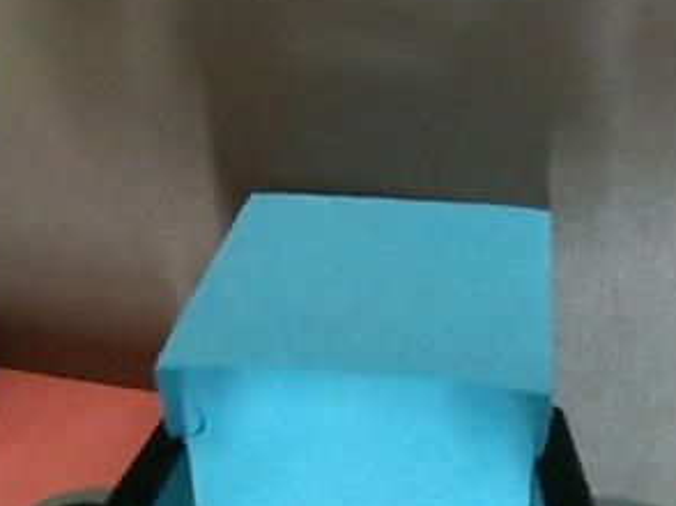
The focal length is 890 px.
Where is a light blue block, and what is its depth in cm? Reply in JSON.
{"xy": [357, 366], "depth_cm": 13.1}
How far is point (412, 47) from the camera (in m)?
0.170
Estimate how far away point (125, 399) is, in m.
0.212
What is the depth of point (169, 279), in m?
0.200
